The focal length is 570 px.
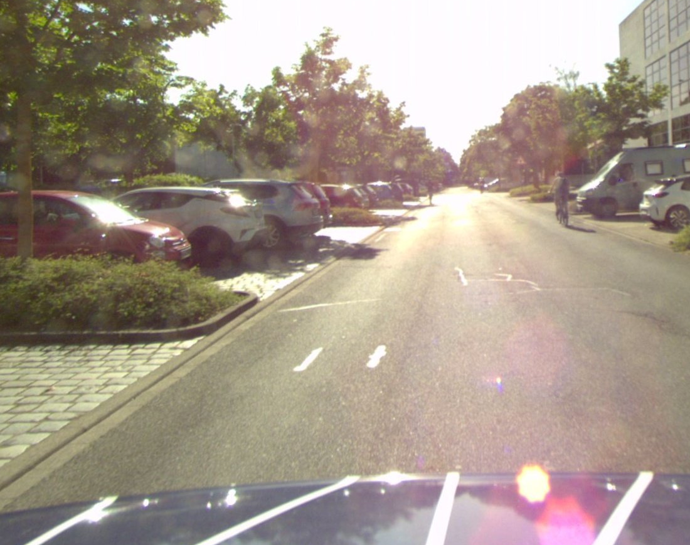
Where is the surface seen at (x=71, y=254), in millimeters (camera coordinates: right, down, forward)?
(-3789, -341, 9150)

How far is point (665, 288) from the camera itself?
7314 mm

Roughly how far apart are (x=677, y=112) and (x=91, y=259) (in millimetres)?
38434

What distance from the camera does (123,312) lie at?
7.06 m

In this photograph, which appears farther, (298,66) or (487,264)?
(298,66)

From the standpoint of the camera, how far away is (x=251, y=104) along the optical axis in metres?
40.3

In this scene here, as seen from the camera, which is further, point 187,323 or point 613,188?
point 613,188

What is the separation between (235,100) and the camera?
1655 inches

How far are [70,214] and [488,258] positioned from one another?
693 cm

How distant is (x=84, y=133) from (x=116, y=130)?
1.24m

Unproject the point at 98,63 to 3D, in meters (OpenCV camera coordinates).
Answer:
(-2.74, -2.42, 6.90)

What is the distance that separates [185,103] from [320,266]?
1793 centimetres

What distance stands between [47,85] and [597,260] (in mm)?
8663

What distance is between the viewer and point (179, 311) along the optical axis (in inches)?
280

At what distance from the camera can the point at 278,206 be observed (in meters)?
13.7

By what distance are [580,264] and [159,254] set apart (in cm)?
679

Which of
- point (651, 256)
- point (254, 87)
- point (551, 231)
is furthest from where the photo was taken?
point (254, 87)

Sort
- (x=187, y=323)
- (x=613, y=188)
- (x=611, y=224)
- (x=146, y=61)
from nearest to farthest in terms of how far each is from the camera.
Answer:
(x=187, y=323) → (x=146, y=61) → (x=611, y=224) → (x=613, y=188)

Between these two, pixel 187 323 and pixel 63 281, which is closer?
pixel 187 323

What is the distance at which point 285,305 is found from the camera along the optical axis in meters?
8.61

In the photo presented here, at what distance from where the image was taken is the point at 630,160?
732 inches

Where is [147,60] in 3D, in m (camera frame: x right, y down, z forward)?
(-2.44, -2.72, 7.56)

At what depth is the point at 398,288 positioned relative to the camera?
29.8ft
